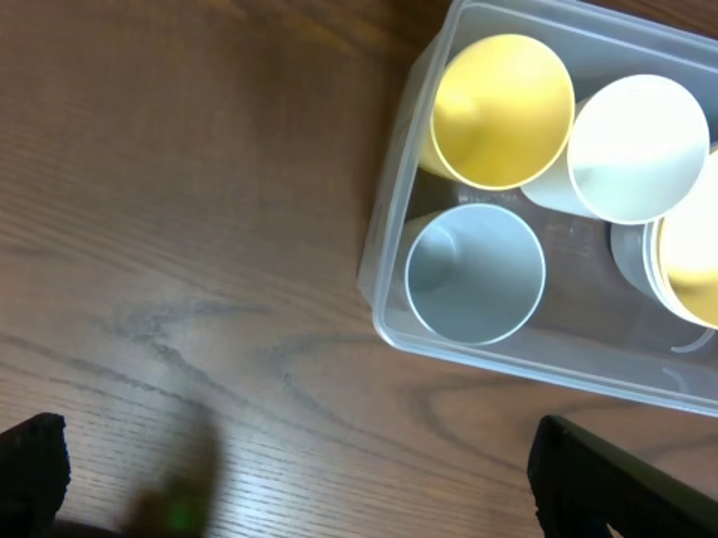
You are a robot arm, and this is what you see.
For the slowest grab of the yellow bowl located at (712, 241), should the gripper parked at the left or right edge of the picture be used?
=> left
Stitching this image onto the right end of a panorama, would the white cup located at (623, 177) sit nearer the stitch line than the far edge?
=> no
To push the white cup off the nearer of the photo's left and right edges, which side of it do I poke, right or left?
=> left
